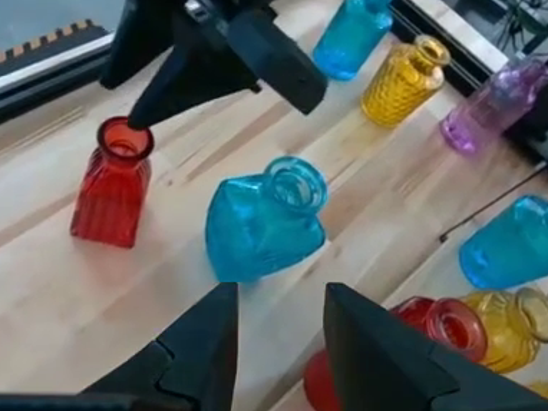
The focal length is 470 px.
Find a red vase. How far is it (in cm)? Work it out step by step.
Location: (112, 184)
Opposite edges: (84, 173), (147, 188)
Size in pixels = sqrt((147 - 84)^2 + (188 - 173)^2) = 65 px
True size ≈ 4.4 cm
Distance from the camera = focal length * true size / size in pixels = 470 * 4.4 / 65 = 31.8 cm
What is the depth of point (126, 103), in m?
0.455
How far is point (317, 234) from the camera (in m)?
0.341
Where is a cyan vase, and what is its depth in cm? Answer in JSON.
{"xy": [266, 219], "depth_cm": 31.8}
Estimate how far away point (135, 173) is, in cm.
31.8
